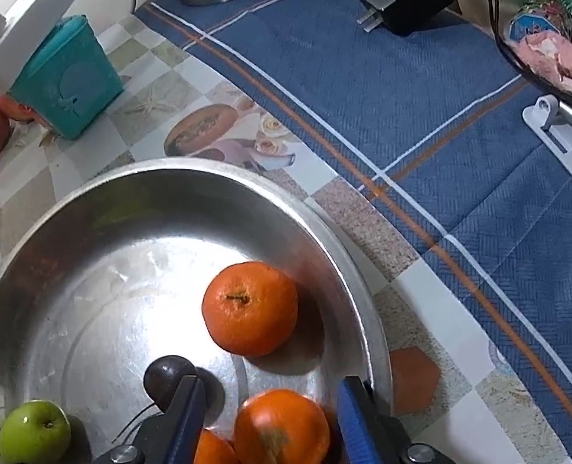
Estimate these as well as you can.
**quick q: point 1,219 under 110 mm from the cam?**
nope

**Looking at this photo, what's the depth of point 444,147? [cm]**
Looking through the camera, point 444,147 is about 19.2 cm away.

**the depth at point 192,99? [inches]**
The camera sees point 192,99 at a depth of 9.8 in.

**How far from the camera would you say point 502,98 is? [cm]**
The range from the camera to point 502,98 is 20.6 cm.

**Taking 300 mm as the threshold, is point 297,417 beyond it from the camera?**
nope

